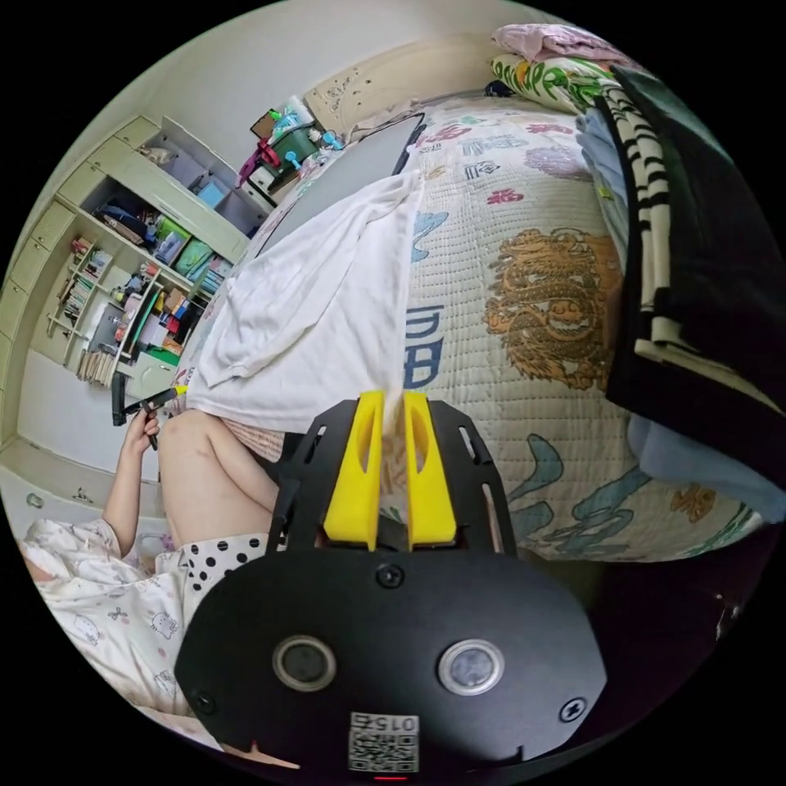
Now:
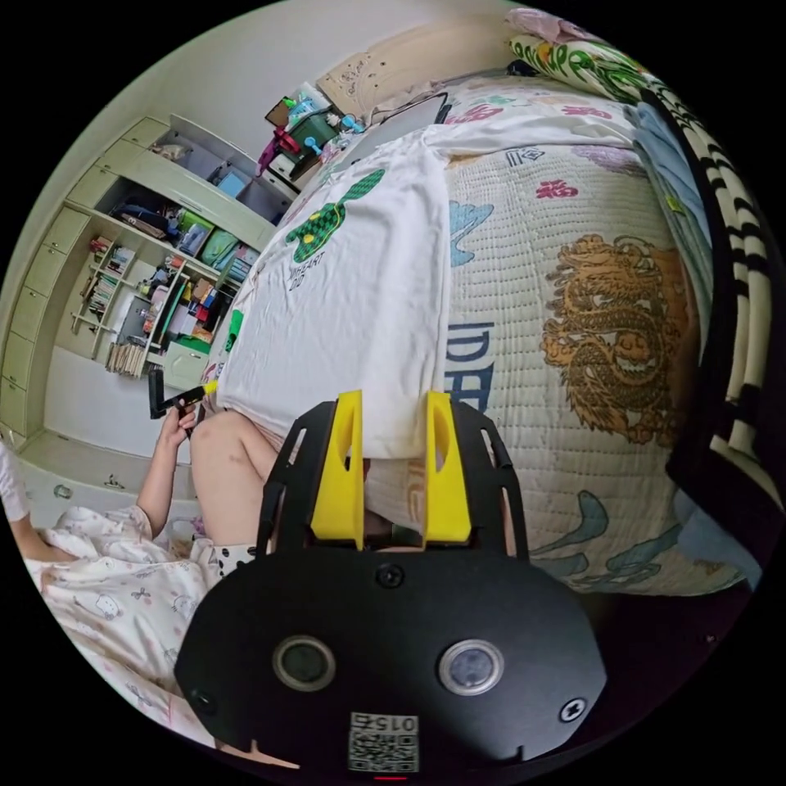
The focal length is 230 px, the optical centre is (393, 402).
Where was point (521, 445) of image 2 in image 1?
[469, 400]
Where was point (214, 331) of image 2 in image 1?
[184, 343]
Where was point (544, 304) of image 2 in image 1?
[486, 287]
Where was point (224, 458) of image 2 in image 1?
[192, 453]
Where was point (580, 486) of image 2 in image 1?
[528, 431]
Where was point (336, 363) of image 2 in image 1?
[305, 350]
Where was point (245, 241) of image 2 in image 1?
[219, 253]
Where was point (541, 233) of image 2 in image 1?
[487, 232]
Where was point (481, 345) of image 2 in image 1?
[431, 324]
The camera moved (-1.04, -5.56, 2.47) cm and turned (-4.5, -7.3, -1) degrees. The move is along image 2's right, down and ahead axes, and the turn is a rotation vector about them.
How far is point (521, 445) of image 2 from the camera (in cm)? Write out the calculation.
In image 1: (469, 400)
Lens distortion: too large to triangulate
Depth ≈ 18.6 cm
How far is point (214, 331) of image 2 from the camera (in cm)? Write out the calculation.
In image 1: (184, 343)
Lens distortion: too large to triangulate
Depth ≈ 286.7 cm
